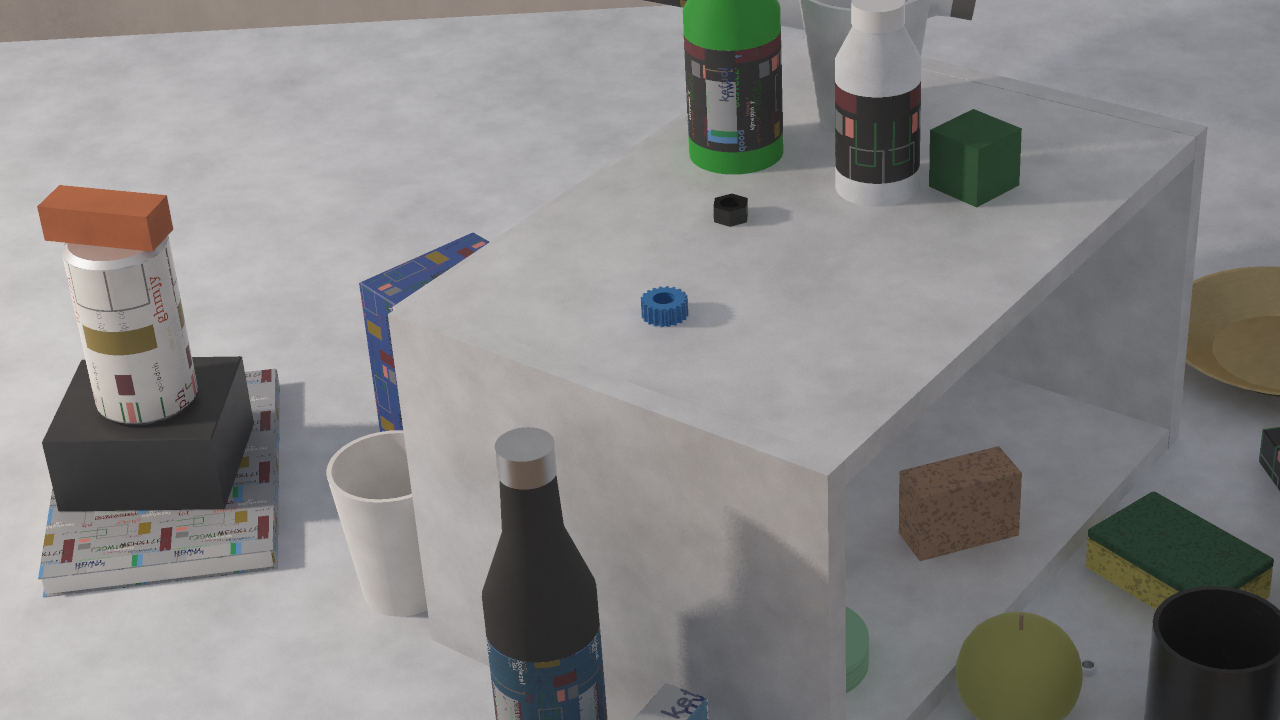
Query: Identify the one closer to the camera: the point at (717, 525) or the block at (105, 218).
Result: point at (717, 525)
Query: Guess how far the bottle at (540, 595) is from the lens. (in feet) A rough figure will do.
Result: 4
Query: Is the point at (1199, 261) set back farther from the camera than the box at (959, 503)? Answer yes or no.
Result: Yes.
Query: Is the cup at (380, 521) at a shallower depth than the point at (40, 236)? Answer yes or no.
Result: Yes.
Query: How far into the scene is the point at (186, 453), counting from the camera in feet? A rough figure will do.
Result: 5
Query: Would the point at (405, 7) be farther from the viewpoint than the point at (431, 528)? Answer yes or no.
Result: Yes.
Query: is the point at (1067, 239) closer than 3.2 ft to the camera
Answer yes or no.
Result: No.
